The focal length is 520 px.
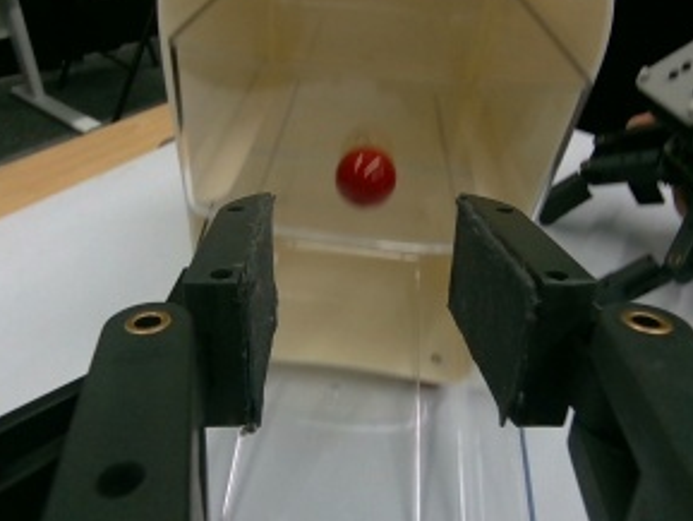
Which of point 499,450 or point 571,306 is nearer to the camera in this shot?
point 571,306

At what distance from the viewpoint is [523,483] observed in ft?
0.75

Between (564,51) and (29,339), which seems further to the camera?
(29,339)

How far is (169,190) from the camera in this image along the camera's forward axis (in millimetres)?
377

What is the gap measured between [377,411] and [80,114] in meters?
2.00

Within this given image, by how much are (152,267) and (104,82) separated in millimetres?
2137

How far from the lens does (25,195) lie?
0.39m

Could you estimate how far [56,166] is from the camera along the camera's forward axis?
42.2 cm

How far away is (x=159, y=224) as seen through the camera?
34.6cm

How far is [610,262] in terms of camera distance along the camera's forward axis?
35.8cm

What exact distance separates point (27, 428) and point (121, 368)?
0.54 inches

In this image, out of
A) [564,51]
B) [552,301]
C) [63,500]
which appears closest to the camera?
[63,500]

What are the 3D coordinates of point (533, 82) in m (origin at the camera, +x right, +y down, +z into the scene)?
(0.069, -0.065, 0.192)

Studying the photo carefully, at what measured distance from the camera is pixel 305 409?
246mm

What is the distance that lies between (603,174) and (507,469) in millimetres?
221

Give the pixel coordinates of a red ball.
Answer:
(365, 174)

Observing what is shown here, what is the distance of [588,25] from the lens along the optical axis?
0.15 meters

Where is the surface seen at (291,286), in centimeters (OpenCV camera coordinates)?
(-3.0, 1.4, 28.1)
